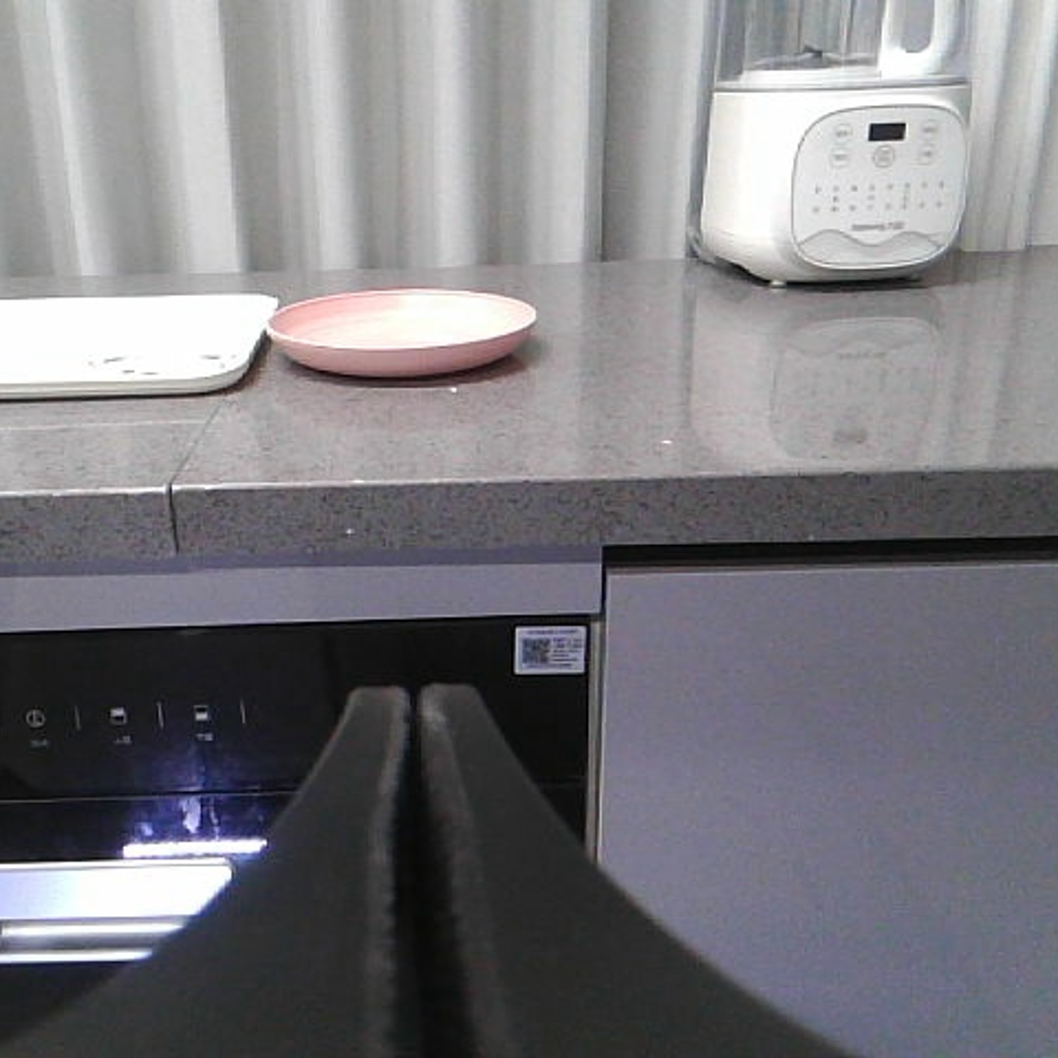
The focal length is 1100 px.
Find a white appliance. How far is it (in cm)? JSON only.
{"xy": [840, 100], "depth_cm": 89.4}
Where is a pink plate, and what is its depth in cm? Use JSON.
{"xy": [369, 331], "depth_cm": 84.0}
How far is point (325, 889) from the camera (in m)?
0.078
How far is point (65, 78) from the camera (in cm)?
108.8
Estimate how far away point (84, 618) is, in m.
0.598
